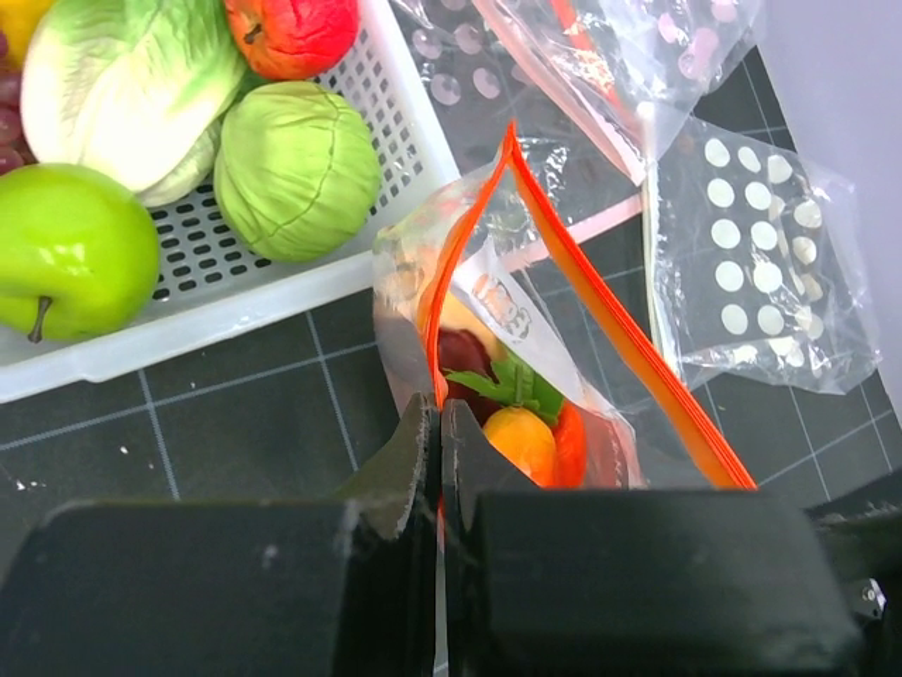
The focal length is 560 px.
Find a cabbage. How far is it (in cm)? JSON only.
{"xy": [296, 169], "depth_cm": 28.0}
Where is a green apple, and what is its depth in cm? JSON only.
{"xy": [69, 248], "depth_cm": 23.1}
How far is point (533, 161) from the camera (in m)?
0.441
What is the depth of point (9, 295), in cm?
23.3
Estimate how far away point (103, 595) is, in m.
0.030
